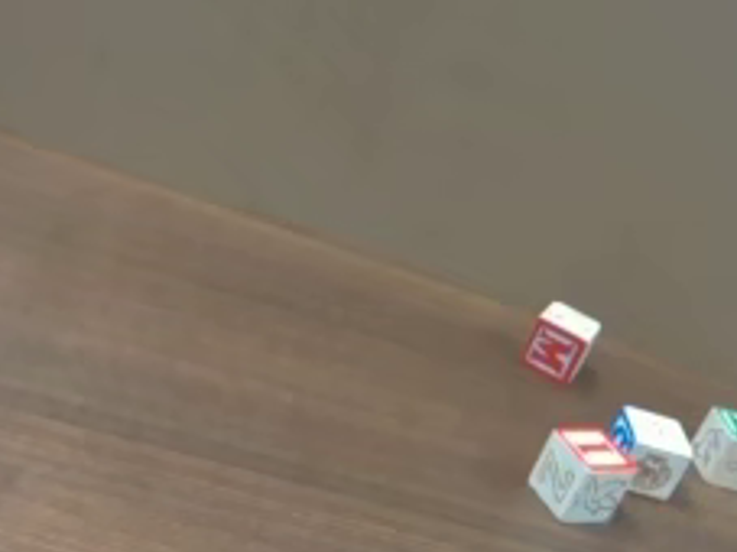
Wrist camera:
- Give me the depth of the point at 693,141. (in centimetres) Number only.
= 59.7
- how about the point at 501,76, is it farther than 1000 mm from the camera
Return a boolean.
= false
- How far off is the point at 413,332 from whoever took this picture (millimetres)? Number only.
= 554
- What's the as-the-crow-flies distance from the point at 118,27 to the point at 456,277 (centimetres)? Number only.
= 23.8
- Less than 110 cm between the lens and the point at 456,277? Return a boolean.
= true
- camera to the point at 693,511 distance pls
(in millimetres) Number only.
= 488
